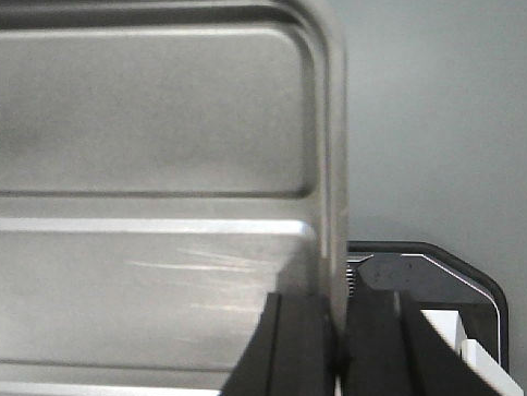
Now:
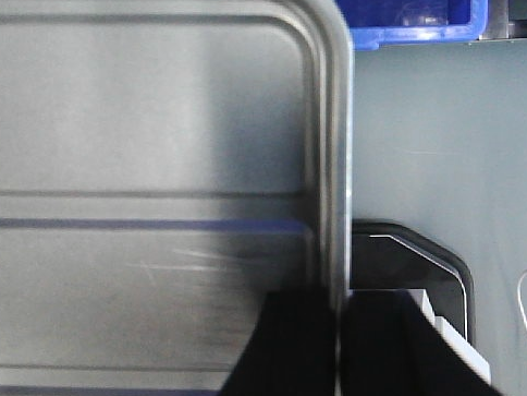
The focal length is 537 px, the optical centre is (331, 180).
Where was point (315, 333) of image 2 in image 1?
on the gripper
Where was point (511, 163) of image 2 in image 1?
out of view
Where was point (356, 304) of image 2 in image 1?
on the gripper
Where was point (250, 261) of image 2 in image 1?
moved
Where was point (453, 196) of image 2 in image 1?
[496, 223]
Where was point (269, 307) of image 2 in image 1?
on the gripper
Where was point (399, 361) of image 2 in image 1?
on the gripper
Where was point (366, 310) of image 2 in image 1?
on the gripper
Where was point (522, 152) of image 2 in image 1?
out of view
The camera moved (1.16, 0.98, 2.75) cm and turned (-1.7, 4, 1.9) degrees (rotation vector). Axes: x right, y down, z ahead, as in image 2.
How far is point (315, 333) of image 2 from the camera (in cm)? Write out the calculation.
Same point in image 1: it moves with the camera, so can't triangulate
Estimated depth ≈ 10.3 cm
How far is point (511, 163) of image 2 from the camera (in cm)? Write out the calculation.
Same point in image 1: out of view, so can't triangulate
Estimated depth ≈ 90.7 cm
